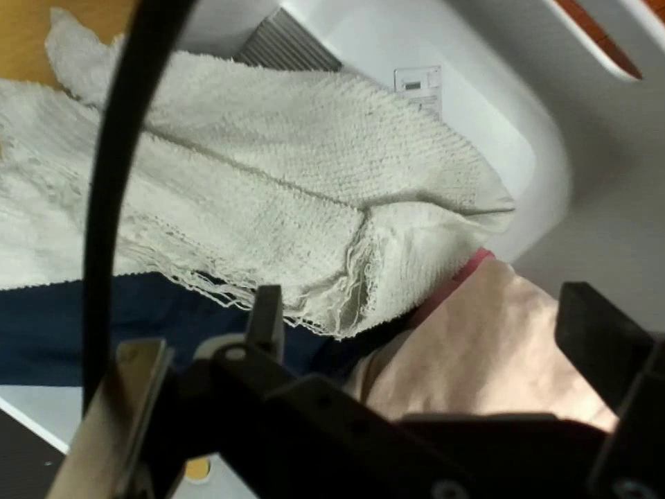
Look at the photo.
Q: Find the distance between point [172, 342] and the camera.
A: 0.369m
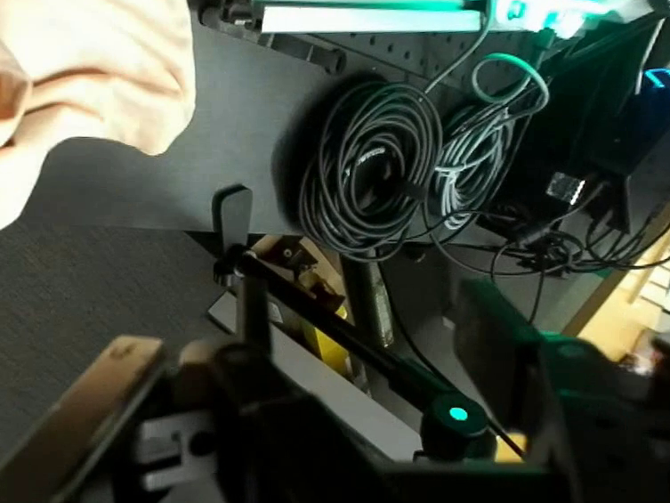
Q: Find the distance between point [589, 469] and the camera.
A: 0.090m
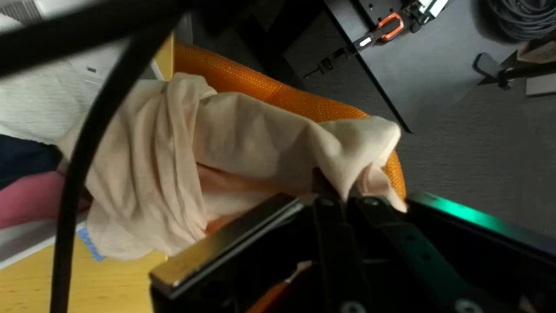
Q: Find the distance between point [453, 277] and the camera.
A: 0.078m
